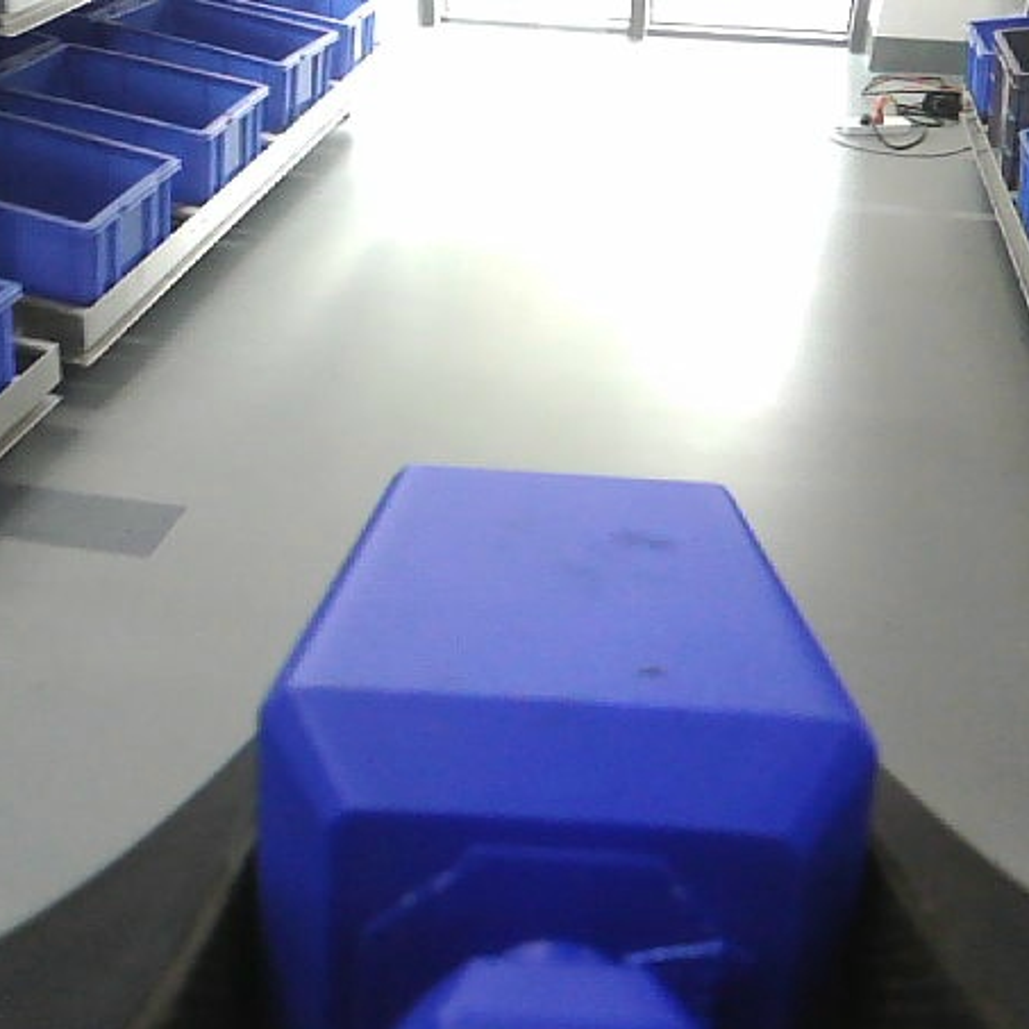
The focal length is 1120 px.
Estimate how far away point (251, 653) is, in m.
1.58
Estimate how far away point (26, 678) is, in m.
1.54
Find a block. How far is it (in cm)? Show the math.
Pixel: (559, 659)
Edge pixels: (260, 777), (873, 777)
Size in pixels = 873 - 260 = 613 px
Physical size ≈ 4.7 cm
Depth = focal length * physical size / size in pixels = 1120 * 4.7 / 613 = 8.6 cm
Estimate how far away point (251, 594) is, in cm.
168.1
